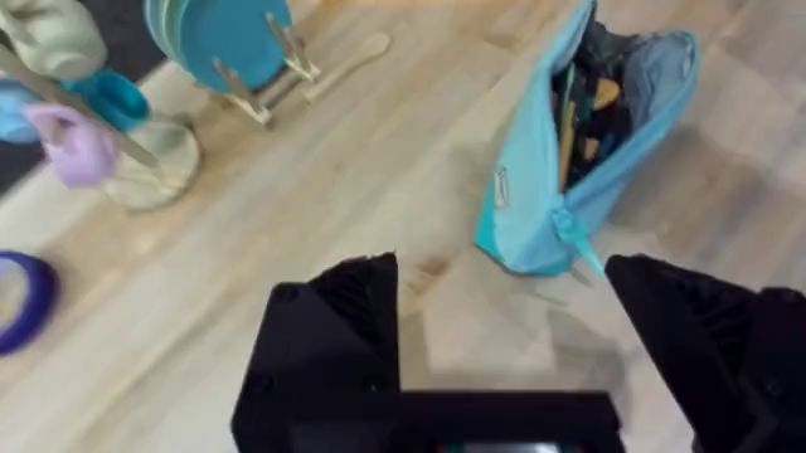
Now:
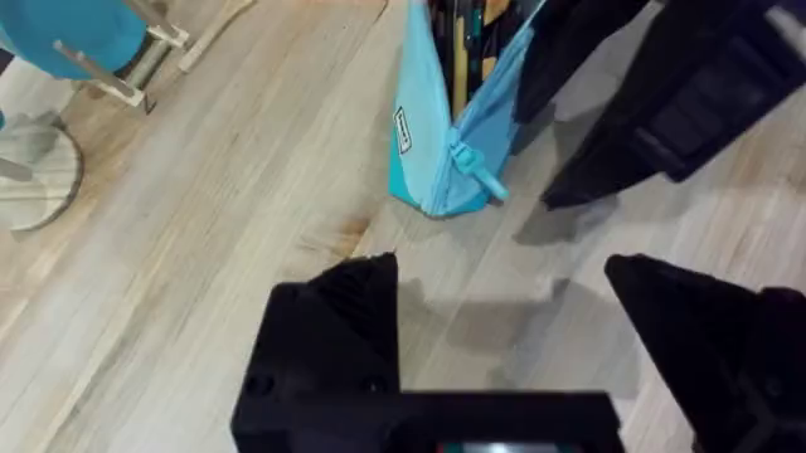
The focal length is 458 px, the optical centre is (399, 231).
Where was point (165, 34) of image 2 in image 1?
[300, 67]
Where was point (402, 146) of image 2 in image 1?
[497, 202]
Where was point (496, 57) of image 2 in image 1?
[601, 139]
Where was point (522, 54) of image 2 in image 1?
[634, 141]
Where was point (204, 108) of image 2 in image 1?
[318, 136]
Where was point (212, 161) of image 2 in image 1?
[315, 183]
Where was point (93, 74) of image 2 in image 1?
[235, 90]
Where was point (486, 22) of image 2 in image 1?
[595, 108]
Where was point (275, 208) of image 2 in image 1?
[363, 235]
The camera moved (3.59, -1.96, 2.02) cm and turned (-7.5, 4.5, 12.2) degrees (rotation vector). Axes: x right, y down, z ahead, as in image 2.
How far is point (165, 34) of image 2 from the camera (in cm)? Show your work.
Match in image 1: (300, 67)
Lens distortion: small
With the camera's turn undone = (300, 67) rotated by (7.5, -4.5, -12.2) degrees = (213, 22)
Parallax in x = 213 - 165 = 48 px
Pixels from centre = 213 - 399 = -186 px
Depth = (focal length * move right - pixels from centre * move ahead) / parallax = (458 * 3.59 - (-186) * 2.02) / 48 = (1644.22 - (-375.72)) / 48 = 2019.94 / 48 = 42.1 cm
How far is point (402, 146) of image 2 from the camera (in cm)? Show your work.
Match in image 1: (497, 202)
Lens distortion: small
With the camera's turn undone = (497, 202) rotated by (7.5, -4.5, -12.2) degrees = (447, 126)
Parallax in x = 447 - 402 = 45 px
Pixels from centre = 447 - 399 = 48 px
Depth = (focal length * move right - pixels from centre * move ahead) / parallax = (458 * 3.59 - 48 * 2.02) / 45 = (1644.22 - 96.96) / 45 = 1547.26 / 45 = 34.4 cm
